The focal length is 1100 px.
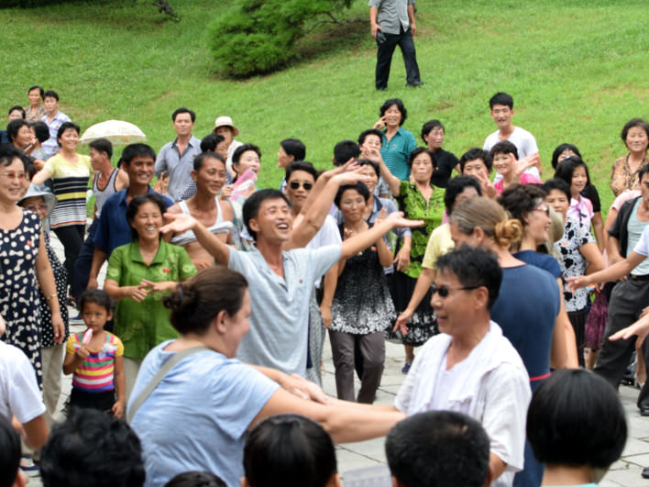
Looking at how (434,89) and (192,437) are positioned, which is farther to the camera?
(434,89)

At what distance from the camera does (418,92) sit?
692 inches

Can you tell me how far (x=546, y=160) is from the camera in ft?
45.8

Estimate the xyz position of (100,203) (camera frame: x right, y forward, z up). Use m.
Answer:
(-2.08, 10.12, 0.37)

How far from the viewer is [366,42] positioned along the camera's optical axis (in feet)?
72.6

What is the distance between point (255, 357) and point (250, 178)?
110 inches

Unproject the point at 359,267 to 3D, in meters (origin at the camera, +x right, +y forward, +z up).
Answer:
(0.25, 7.89, -0.17)

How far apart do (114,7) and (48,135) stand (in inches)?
652

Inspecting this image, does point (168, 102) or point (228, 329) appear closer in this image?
point (228, 329)

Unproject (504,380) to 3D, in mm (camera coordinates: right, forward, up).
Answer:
(637, 3903, -483)

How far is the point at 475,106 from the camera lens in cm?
1643

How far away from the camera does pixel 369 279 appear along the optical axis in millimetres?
7831

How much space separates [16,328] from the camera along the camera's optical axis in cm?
618

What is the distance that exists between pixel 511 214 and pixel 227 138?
17.7ft

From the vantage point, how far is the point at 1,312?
6.14 metres

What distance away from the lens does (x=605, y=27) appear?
65.0 ft

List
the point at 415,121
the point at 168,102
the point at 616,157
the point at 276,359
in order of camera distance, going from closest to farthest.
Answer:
the point at 276,359
the point at 616,157
the point at 415,121
the point at 168,102

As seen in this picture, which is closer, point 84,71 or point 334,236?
point 334,236

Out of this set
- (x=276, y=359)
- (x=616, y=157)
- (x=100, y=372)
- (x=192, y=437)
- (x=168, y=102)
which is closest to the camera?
(x=192, y=437)

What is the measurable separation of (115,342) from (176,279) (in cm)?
50

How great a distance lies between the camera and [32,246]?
622 cm

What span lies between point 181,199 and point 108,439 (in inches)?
279

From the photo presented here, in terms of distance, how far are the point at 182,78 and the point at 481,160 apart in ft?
45.6
